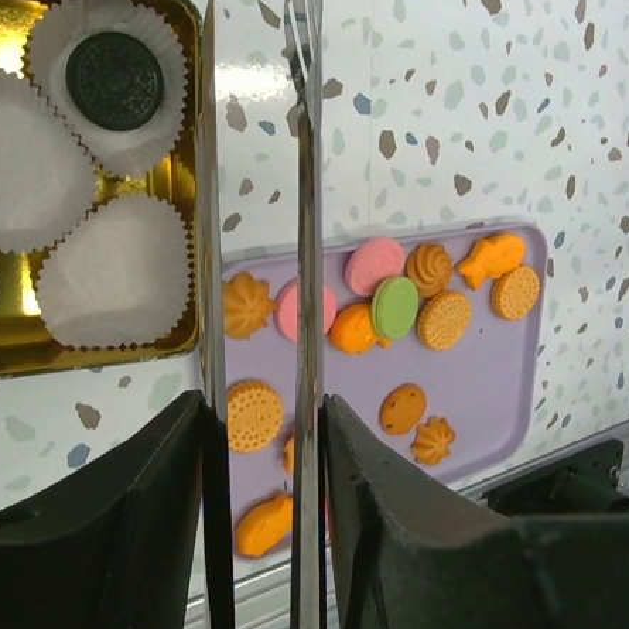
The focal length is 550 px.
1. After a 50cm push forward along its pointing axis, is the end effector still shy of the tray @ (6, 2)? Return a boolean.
False
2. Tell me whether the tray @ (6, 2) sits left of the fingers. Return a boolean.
True
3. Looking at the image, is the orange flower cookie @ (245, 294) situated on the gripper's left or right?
Left
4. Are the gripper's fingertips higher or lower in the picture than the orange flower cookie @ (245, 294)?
Lower
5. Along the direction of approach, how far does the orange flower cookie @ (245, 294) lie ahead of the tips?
15.1cm
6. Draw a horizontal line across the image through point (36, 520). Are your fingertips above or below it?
Above
